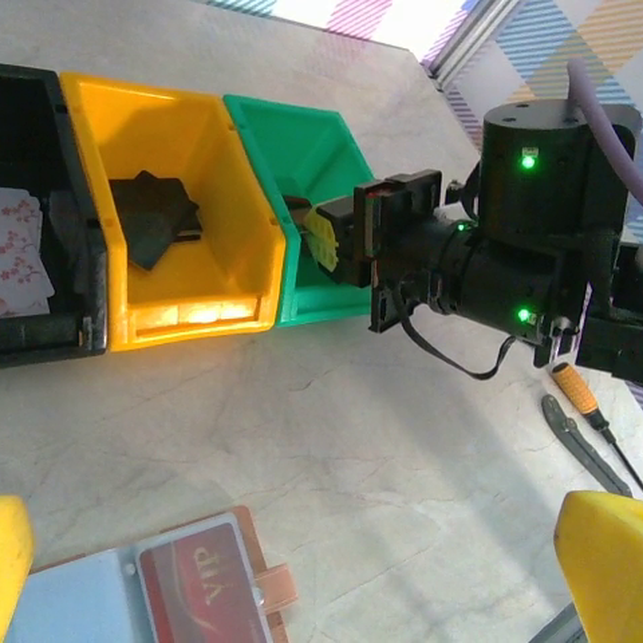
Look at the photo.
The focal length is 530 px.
Which sideways move, left or right, gets the gripper away from the yellow bin at pixel (169, 287)?
right

In this image, would the red VIP card at pixel (196, 590) be right or left of the card holder at pixel (83, 607)?
right

To bring the yellow bin at pixel (169, 287) over to the card holder at pixel (83, 607), does the robot need to move it down or up in the image?
down

